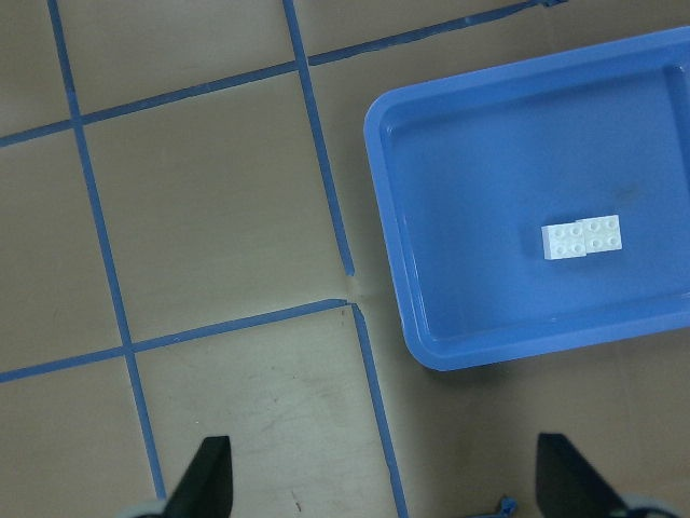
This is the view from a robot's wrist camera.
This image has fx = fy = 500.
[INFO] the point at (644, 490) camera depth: 0.48m
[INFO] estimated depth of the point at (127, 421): 0.52m
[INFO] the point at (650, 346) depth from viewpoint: 0.48m
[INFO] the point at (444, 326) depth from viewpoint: 0.49m
